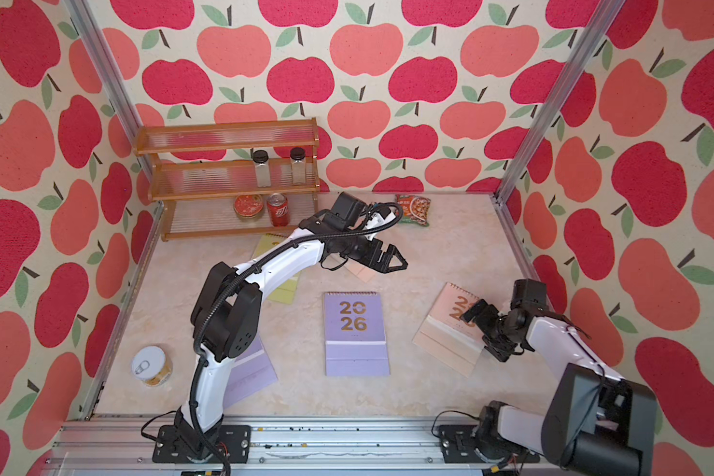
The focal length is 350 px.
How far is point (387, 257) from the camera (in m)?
0.760
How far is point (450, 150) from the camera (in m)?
1.142
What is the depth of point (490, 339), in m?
0.794
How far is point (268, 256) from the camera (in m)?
0.581
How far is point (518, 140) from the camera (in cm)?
109.3
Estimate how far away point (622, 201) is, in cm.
77.2
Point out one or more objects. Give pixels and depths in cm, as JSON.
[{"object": "flat red tin can", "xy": [248, 207], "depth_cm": 112.8}]
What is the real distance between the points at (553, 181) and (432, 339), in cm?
57.0
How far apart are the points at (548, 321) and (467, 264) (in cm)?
45.5
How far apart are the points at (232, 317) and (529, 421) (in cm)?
49.8
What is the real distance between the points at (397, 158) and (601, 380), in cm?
84.4
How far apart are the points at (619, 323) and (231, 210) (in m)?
1.048
